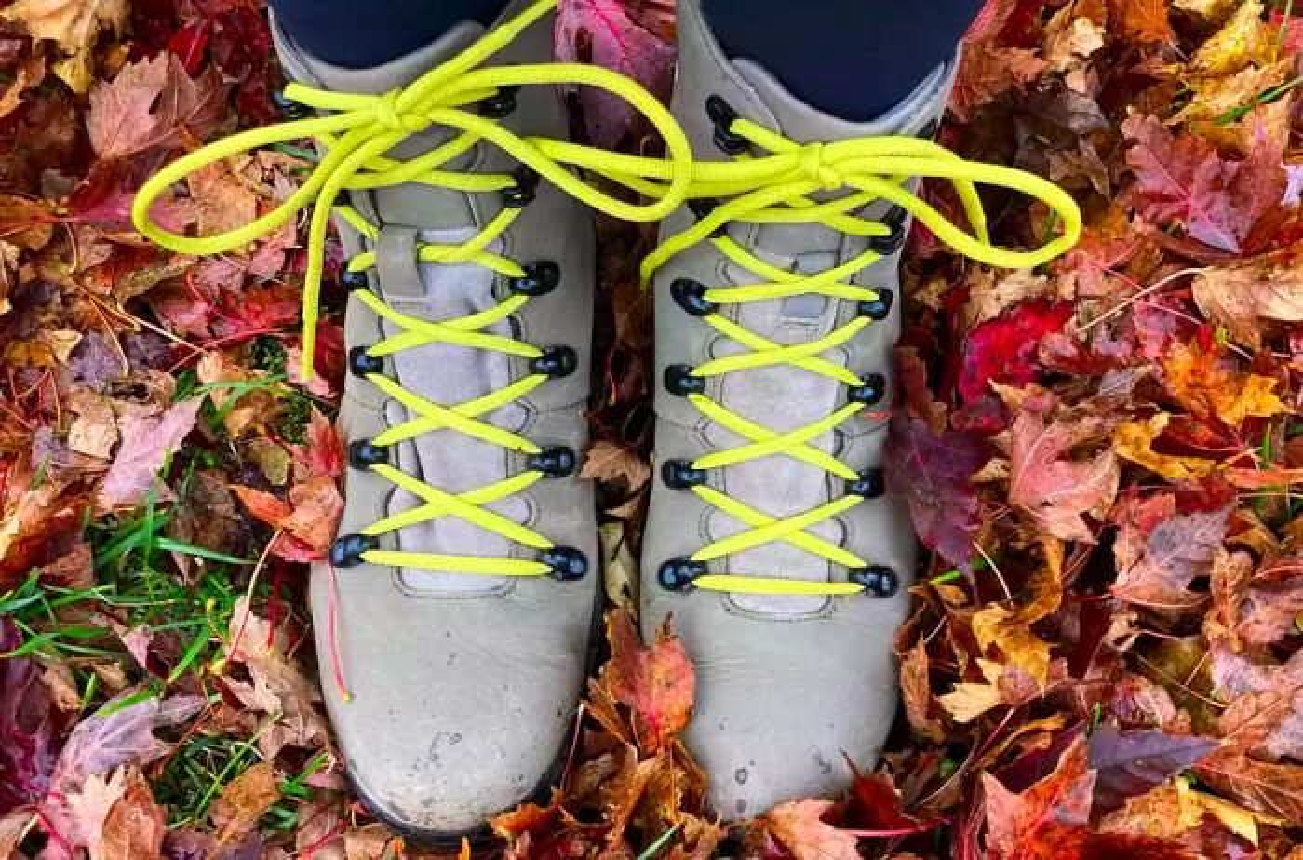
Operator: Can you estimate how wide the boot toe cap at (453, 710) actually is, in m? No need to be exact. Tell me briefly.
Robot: In reality, the boot toe cap at (453, 710) is 0.11 metres wide.
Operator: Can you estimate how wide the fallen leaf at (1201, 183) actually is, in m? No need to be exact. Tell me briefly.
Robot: In reality, the fallen leaf at (1201, 183) is 0.06 metres wide.
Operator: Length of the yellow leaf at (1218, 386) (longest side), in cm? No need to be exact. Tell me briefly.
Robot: Measured end to end, the yellow leaf at (1218, 386) is approximately 5 centimetres.
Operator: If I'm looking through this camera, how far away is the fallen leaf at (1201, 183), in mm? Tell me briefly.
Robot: In this image, the depth of the fallen leaf at (1201, 183) is roughly 749 millimetres.
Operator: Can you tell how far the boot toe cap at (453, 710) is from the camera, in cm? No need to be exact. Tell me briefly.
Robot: The boot toe cap at (453, 710) has a depth from the camera of 68 centimetres.
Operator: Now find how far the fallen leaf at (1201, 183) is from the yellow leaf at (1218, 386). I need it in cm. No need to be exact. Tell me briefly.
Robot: distance from the yellow leaf at (1218, 386) to the fallen leaf at (1201, 183) is roughly 9 centimetres
